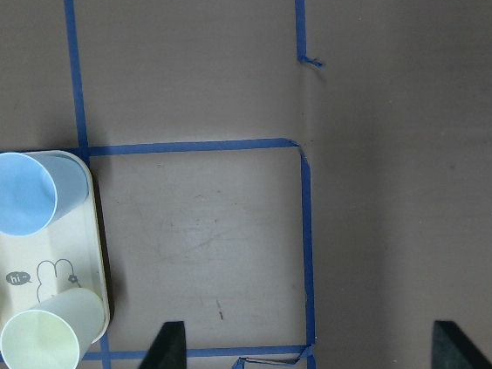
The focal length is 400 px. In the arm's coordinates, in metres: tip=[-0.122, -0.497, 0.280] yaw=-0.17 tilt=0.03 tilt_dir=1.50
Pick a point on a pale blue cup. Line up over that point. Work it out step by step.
Pale blue cup: at (44, 187)
Where the gripper would land: (295, 213)
Gap right in the image ≈ -0.277 m
Gap up in the image ≈ 0.034 m
Image right, in the arm's axes = (cos(yaw), sin(yaw)) = (cos(-0.17), sin(-0.17)) = (0.986, -0.169)
Image up, in the arm's axes = (-sin(yaw), cos(yaw)) = (0.169, 0.986)
Move = gap right · image right + gap up · image up = -0.277 · (0.986, -0.169) + 0.034 · (0.169, 0.986) = (-0.267, 0.080) m
New position = tip + move = (-0.122, -0.497) + (-0.267, 0.080) = (-0.389, -0.417) m
Distance to move = √((-0.267)² + 0.080²) = 0.279 m
Lined up before the move (within 0.02 m)? 0.279 ≥ 0.02, so no
